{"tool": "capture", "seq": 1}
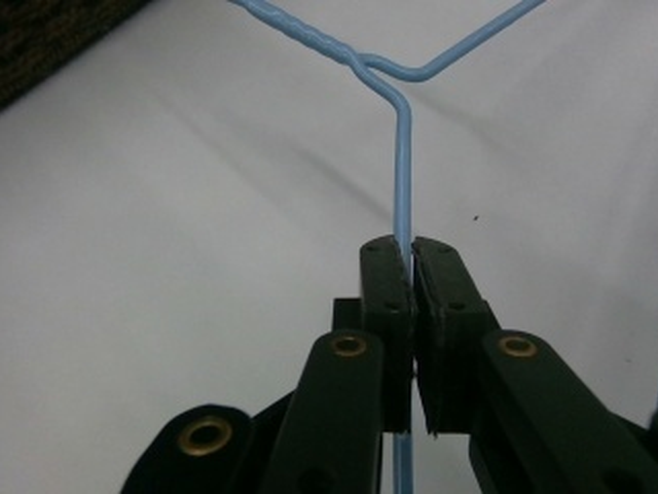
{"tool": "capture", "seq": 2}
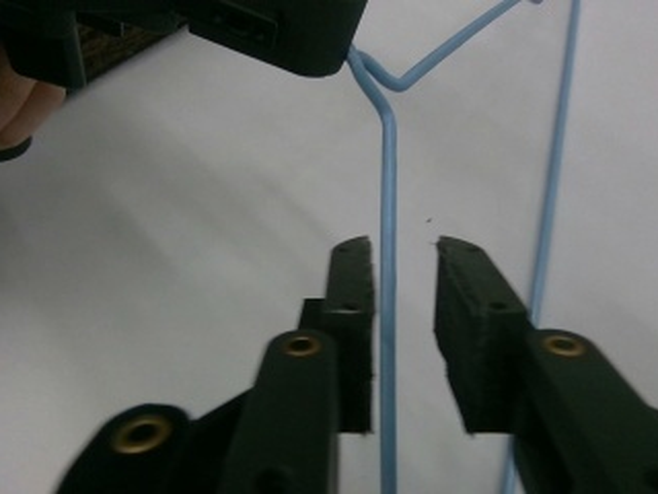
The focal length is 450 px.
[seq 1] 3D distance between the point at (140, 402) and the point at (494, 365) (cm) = 14.3
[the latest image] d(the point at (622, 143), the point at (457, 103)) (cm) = 8.0
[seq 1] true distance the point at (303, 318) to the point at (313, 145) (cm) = 7.5
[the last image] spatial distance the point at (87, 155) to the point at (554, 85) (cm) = 25.3
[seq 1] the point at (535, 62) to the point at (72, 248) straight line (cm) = 21.3
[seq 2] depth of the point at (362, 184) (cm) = 21.4
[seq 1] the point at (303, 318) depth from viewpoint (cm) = 16.4
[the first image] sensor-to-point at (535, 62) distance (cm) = 18.3
